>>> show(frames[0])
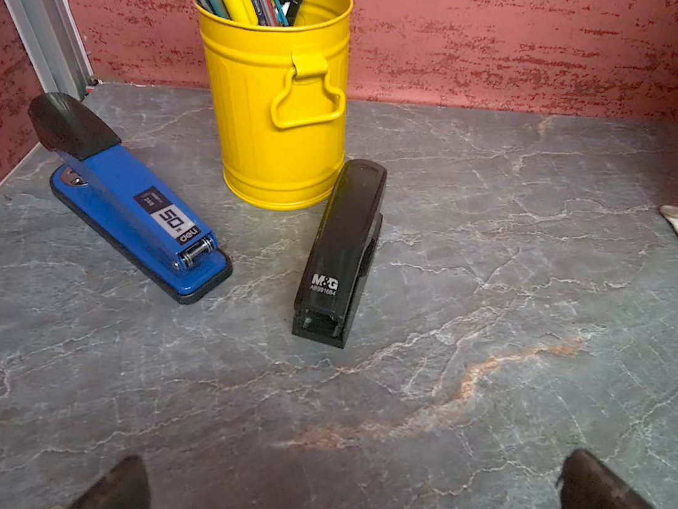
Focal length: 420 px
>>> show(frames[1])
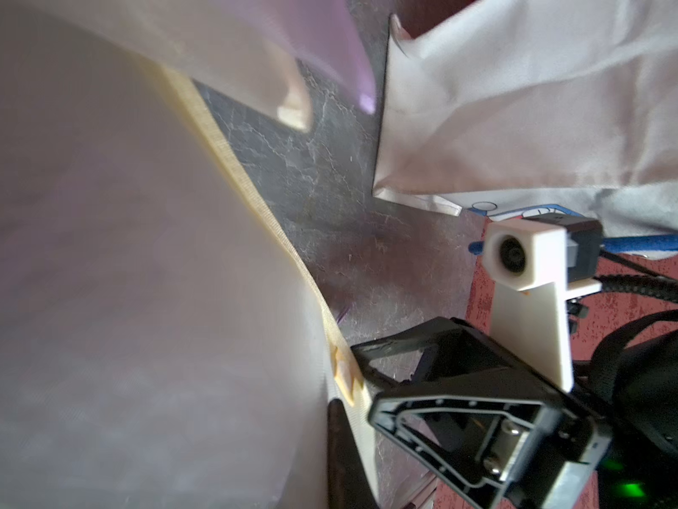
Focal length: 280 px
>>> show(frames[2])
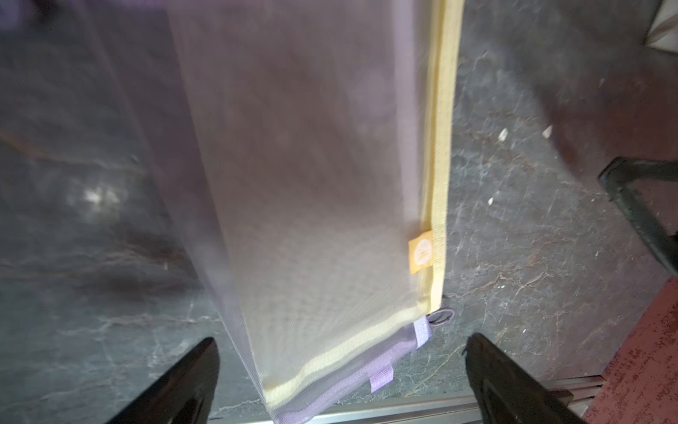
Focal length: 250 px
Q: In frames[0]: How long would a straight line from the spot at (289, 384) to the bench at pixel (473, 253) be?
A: 14.3 cm.
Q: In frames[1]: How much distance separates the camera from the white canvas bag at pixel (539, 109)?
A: 21.7 cm.
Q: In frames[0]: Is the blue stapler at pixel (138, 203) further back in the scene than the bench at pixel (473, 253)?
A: No.
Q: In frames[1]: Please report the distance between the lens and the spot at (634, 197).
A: 20.4 cm.
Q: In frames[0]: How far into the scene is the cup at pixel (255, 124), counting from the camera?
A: 24.8 cm.
